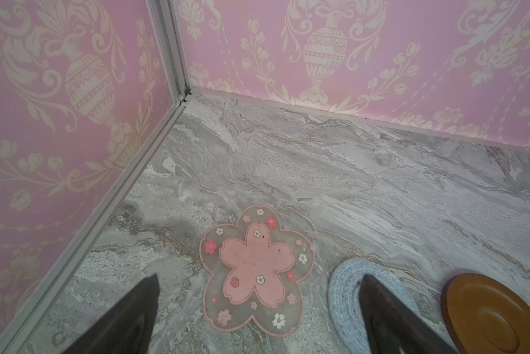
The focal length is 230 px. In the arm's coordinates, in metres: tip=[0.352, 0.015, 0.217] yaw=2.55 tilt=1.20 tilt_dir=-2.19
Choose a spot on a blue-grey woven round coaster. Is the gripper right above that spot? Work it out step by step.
Blue-grey woven round coaster: at (349, 273)
Spot straight below the gripper: (245, 343)
Offset right in the image ≈ 0.132 m
Offset up in the image ≈ 0.066 m
Image right, in the arm's axes = (cos(yaw), sin(yaw)) = (cos(2.55), sin(2.55)) = (-0.830, 0.558)
Image up, in the arm's axes = (-sin(yaw), cos(yaw)) = (-0.558, -0.830)
Move = offset right × image right + offset up × image up = 0.132 × (-0.830, 0.558) + 0.066 × (-0.558, -0.830) = (-0.146, 0.019) m
Goal = tip + move = (0.352, 0.015) + (-0.146, 0.019) = (0.206, 0.034) m
Distance to move = √((-0.146)² + 0.019²) = 0.147 m
Lined up (within 0.02 m)? 0.147 ≥ 0.02, so no
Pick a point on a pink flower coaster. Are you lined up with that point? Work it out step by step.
Pink flower coaster: at (258, 258)
Spot straight below the gripper: (245, 343)
Offset right in the image ≈ 0.014 m
Offset up in the image ≈ 0.084 m
Image right, in the arm's axes = (cos(yaw), sin(yaw)) = (cos(2.55), sin(2.55)) = (-0.830, 0.558)
Image up, in the arm's axes = (-sin(yaw), cos(yaw)) = (-0.558, -0.830)
Move = offset right × image right + offset up × image up = 0.014 × (-0.830, 0.558) + 0.084 × (-0.558, -0.830) = (-0.058, -0.062) m
Goal = tip + move = (0.352, 0.015) + (-0.058, -0.062) = (0.294, -0.047) m
Distance to move = √((-0.058)² + (-0.062)²) = 0.085 m
Lined up (within 0.02 m)? 0.085 ≥ 0.02, so no
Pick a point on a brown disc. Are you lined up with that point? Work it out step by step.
Brown disc: at (497, 330)
Spot straight below the gripper: (245, 343)
Offset right in the image ≈ 0.292 m
Offset up in the image ≈ 0.008 m
Image right, in the arm's axes = (cos(yaw), sin(yaw)) = (cos(2.55), sin(2.55)) = (-0.830, 0.558)
Image up, in the arm's axes = (-sin(yaw), cos(yaw)) = (-0.558, -0.830)
Move = offset right × image right + offset up × image up = 0.292 × (-0.830, 0.558) + 0.008 × (-0.558, -0.830) = (-0.247, 0.156) m
Goal = tip + move = (0.352, 0.015) + (-0.247, 0.156) = (0.105, 0.171) m
Distance to move = √((-0.247)² + 0.156²) = 0.292 m
Lined up (within 0.02 m)? 0.292 ≥ 0.02, so no
